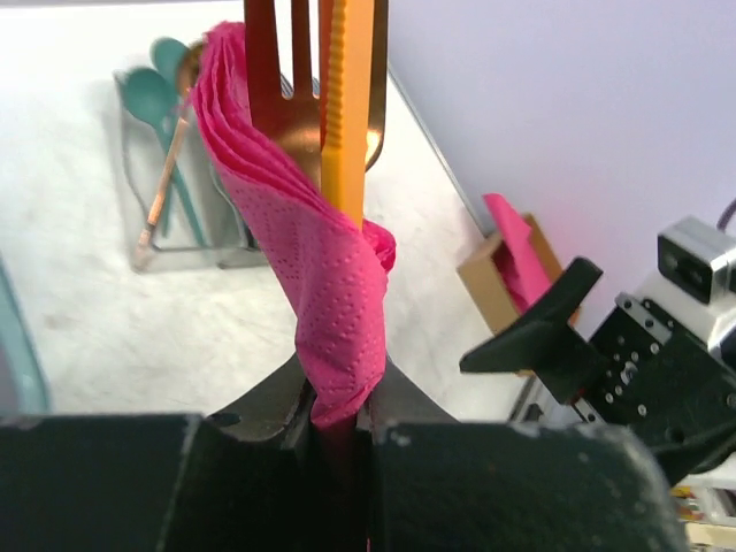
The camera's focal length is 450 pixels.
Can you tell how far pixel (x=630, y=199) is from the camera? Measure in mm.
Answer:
713 millimetres
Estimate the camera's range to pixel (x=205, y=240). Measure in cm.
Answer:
42.3 centimetres
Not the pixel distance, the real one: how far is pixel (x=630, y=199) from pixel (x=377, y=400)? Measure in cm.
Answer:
77.1 centimetres
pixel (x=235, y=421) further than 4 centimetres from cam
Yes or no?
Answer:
yes
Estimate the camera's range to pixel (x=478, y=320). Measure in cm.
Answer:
71.4 centimetres
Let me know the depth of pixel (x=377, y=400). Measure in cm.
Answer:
8.4 centimetres
